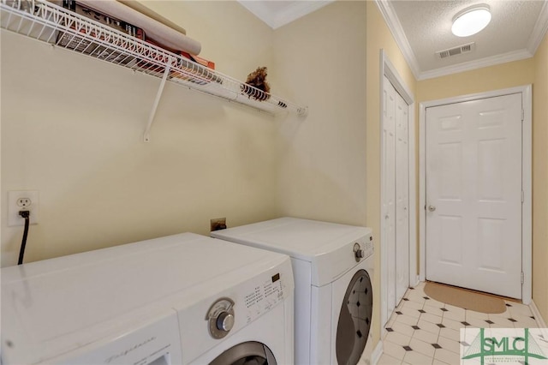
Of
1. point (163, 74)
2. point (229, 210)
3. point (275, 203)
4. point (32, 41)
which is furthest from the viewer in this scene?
point (275, 203)

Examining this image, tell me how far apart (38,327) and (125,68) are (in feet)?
3.53

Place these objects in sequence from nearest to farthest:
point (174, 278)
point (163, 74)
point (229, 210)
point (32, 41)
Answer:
point (174, 278) < point (32, 41) < point (163, 74) < point (229, 210)

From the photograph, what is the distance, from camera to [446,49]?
245 centimetres

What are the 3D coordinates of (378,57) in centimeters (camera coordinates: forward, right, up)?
(177, 75, 90)

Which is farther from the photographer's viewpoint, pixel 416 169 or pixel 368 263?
pixel 416 169

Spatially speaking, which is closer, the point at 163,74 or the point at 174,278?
the point at 174,278

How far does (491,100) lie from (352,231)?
2519mm

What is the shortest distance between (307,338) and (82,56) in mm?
1494

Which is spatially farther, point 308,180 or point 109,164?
point 308,180

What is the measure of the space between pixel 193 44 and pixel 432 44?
2.36 metres

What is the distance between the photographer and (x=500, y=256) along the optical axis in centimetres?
262

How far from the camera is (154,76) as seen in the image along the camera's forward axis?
49.3 inches

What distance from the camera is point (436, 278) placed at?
9.69 ft

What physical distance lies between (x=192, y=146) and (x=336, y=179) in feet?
3.19

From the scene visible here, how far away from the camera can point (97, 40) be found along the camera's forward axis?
86 cm

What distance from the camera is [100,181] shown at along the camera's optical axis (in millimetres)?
1086

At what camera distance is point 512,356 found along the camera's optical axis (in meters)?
1.75

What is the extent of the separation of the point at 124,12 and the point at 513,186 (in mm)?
3474

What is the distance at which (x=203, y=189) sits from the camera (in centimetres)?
150

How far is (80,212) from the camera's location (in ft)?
3.38

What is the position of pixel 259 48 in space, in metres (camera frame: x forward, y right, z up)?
(1.92, -0.12, 1.04)

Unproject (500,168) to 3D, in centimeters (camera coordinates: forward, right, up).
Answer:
(258, 237, 15)
